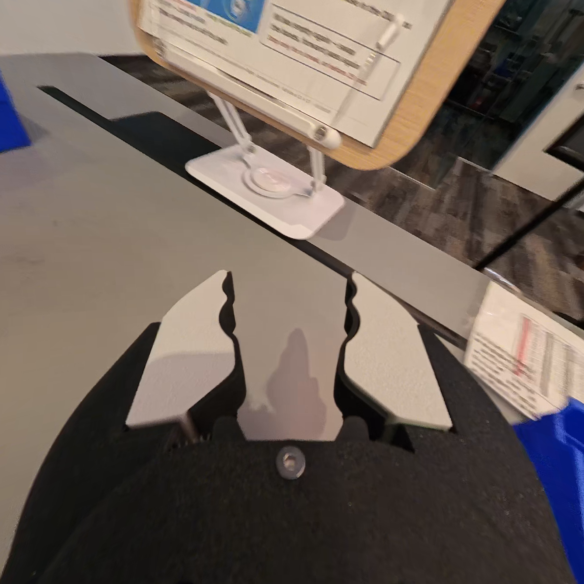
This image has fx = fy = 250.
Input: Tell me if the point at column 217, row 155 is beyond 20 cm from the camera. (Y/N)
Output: Y.
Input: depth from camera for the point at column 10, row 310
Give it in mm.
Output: Approx. 208 mm.
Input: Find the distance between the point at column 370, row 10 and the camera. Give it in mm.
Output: Approx. 193 mm.
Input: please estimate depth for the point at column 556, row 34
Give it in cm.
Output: Approx. 301.0 cm.
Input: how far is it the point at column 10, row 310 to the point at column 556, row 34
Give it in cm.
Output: Approx. 548.7 cm.
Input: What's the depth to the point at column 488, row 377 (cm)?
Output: Approx. 27.5 cm.
